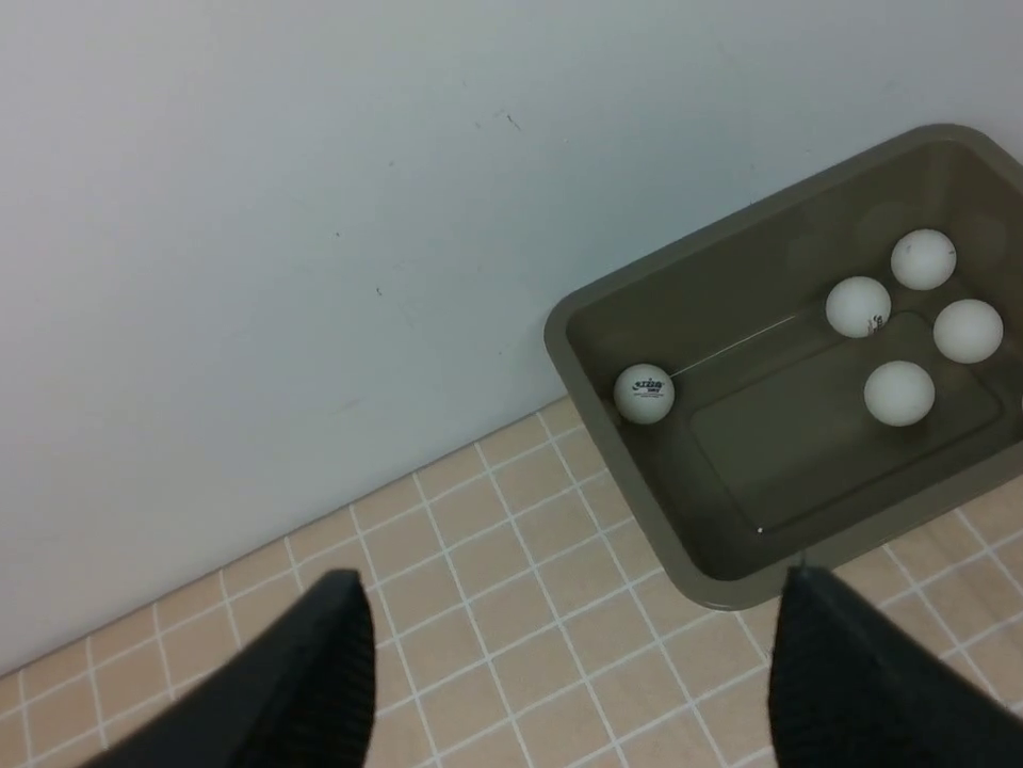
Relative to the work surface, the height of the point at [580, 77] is 23.9 cm.
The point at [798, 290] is 2.2 cm above the work surface.
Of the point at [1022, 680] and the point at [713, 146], the point at [713, 146] is higher.
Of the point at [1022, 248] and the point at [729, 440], the point at [729, 440] is lower.
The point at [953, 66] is 12.4 cm above the work surface.
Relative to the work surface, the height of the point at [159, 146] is 30.3 cm.
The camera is 55.5 cm above the work surface.
